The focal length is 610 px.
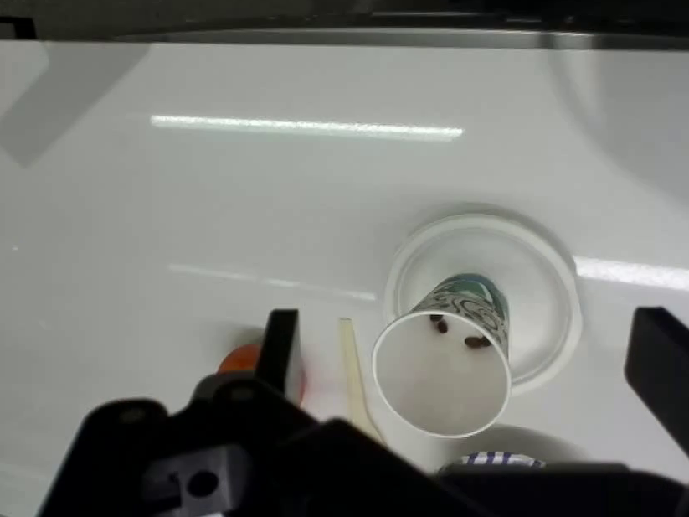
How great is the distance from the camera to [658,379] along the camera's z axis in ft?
0.478

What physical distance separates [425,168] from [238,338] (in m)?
0.242

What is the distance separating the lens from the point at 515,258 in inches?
17.67

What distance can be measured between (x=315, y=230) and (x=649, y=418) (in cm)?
29.3

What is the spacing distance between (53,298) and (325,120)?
0.370 meters

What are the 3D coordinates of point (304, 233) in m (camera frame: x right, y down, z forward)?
(-0.033, -0.021, 0.510)

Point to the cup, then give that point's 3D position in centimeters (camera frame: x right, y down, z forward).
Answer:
(442, 377), at (6.6, 8.0, 41.3)

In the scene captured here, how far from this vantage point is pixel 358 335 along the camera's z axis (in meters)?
0.522

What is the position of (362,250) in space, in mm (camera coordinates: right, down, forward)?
(15, -7, 495)

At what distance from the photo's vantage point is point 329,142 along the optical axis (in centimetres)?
47.6

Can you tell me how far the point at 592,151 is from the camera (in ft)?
1.348

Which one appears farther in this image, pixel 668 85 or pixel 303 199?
pixel 303 199

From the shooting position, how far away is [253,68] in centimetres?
47.9

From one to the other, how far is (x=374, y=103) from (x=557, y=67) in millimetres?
129

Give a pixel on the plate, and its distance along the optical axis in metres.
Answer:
(559,291), 0.444 metres

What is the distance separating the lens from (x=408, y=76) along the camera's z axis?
1.438ft

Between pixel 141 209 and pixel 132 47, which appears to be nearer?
pixel 132 47

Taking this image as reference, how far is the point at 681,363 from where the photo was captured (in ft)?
0.443

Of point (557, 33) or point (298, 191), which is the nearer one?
point (557, 33)
